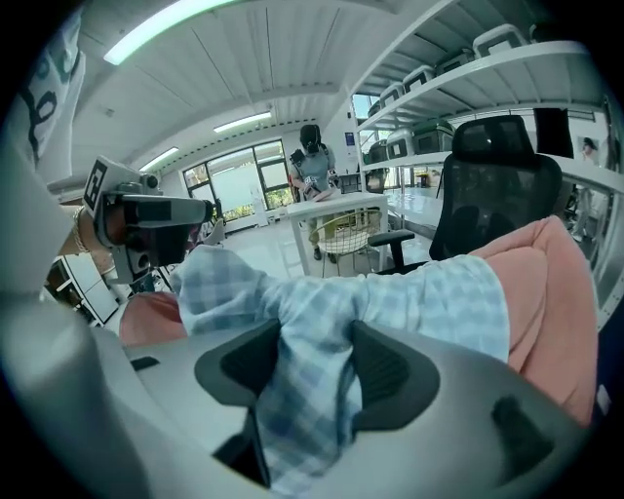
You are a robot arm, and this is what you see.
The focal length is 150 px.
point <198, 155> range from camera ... 3.50 m.
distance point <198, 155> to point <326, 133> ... 4.18 m.
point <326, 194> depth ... 1.25 m.
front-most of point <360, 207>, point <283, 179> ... Point <360, 207>.
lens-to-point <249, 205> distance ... 4.68 m.
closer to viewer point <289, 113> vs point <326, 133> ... Point <289, 113>.
